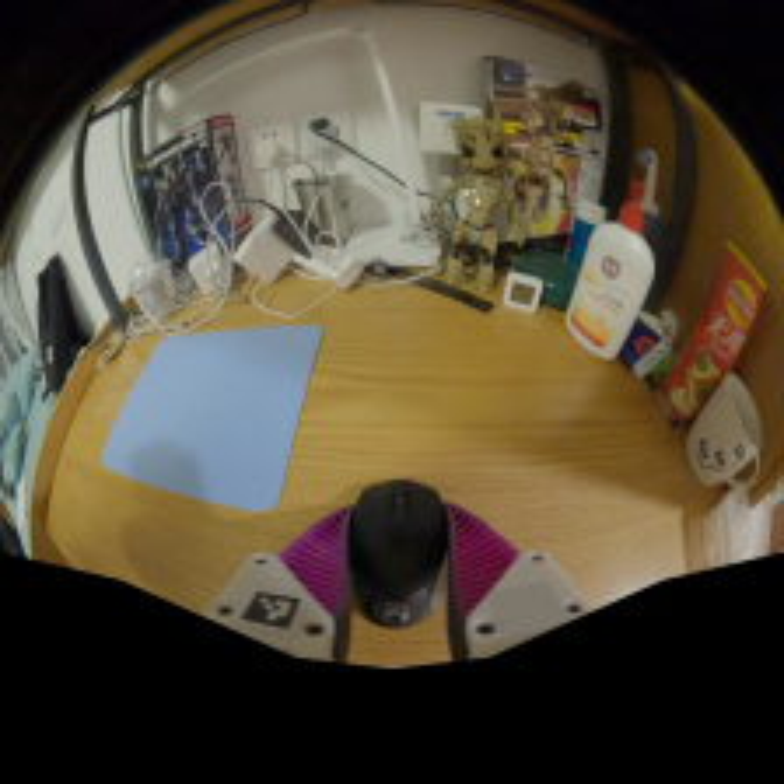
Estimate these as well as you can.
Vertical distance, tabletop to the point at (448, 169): 13 centimetres
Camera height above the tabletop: 21 centimetres
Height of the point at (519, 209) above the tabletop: 8 centimetres
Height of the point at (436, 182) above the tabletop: 11 centimetres
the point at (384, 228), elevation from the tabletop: 2 centimetres
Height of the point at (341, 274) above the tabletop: 3 centimetres
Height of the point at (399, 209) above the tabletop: 5 centimetres
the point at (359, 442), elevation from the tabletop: 0 centimetres
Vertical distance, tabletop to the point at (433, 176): 12 centimetres
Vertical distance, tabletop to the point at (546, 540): 0 centimetres
